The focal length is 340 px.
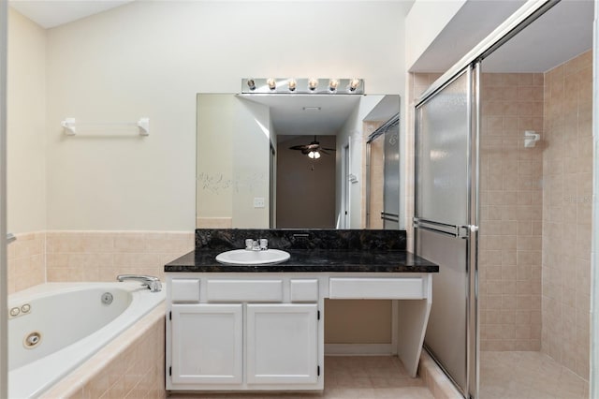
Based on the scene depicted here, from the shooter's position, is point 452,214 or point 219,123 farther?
point 219,123

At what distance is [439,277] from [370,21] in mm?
1851

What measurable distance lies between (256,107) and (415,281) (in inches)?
62.4

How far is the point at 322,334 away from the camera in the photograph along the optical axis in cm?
194

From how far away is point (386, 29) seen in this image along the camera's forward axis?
2.50 metres

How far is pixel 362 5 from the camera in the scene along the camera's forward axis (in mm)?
2488

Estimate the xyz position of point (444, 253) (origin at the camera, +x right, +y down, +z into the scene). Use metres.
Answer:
(0.86, 0.32, 2.04)

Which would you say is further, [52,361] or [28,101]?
[28,101]

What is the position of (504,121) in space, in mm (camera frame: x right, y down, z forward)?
(1491, -570, 2504)

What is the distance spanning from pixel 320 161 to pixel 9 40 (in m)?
2.11

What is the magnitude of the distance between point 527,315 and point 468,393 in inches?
45.5

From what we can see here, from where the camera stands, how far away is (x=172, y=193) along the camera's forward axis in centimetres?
248

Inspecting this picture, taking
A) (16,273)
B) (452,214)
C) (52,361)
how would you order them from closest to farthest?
(52,361), (452,214), (16,273)

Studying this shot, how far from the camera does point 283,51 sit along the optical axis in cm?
249

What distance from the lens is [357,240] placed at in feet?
8.16

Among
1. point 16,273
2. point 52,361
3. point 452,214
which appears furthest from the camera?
point 16,273

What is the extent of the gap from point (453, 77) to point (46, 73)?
8.89 ft

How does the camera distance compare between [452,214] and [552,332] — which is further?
[552,332]

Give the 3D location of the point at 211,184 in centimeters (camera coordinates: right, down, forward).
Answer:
(-63, -11, 246)

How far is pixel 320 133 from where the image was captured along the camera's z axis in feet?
8.20

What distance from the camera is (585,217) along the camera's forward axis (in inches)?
84.4

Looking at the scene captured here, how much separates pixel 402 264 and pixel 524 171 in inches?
51.3

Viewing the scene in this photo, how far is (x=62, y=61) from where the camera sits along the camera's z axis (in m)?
2.45
